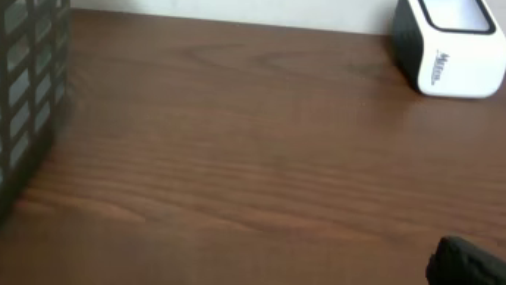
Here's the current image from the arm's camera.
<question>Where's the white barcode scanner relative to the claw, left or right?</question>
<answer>right</answer>
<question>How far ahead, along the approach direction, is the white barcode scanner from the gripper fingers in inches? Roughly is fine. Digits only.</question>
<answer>14</answer>
